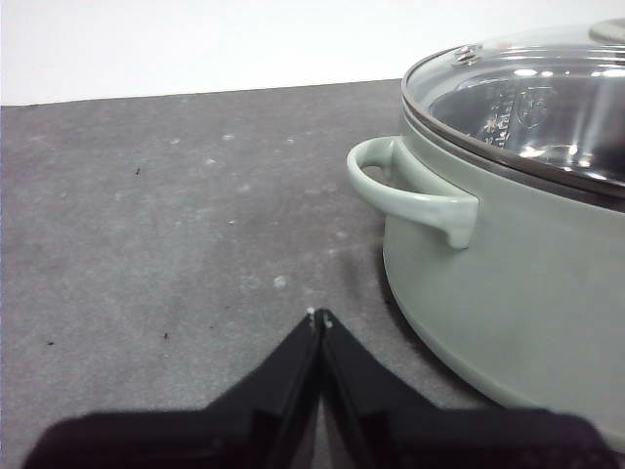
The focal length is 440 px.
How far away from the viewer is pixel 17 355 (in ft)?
0.92

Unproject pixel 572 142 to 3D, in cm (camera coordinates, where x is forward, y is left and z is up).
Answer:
(33.6, -19.0, 7.0)

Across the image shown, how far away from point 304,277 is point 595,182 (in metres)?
0.22

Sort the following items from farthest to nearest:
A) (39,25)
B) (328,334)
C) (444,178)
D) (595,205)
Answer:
(39,25) → (444,178) → (595,205) → (328,334)

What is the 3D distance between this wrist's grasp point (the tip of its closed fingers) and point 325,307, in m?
0.17

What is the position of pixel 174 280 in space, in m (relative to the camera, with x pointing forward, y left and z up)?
(0.335, 0.110, -0.034)

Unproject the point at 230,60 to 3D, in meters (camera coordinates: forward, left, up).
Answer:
(0.715, 0.143, 0.282)

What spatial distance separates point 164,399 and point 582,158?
0.34 metres

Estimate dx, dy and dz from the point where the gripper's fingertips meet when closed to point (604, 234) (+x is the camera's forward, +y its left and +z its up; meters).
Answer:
(0.021, -0.098, 0.027)

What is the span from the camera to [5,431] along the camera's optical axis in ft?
0.78

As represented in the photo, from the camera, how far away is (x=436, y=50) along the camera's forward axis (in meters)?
0.75

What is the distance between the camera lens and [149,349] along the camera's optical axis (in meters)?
0.28

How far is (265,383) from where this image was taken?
0.289 ft

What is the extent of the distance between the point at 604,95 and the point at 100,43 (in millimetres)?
675

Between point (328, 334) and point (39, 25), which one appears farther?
point (39, 25)

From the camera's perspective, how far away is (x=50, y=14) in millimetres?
649

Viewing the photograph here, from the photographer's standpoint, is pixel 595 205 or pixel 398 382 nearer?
pixel 398 382

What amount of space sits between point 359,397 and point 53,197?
18.28 inches

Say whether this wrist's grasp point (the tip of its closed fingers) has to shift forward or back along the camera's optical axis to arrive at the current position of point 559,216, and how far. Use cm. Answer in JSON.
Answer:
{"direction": "forward", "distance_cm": 2.8}

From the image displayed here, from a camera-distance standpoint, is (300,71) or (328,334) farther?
(300,71)

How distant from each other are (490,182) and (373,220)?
220mm

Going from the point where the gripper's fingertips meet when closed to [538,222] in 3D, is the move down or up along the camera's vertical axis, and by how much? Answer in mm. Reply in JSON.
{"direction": "up", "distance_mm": 32}

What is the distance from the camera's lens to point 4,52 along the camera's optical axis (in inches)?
26.33

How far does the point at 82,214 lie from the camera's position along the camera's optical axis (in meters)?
0.42

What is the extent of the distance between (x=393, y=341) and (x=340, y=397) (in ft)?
0.65

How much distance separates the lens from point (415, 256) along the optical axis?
234 mm

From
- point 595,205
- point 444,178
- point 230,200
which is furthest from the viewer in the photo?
point 230,200
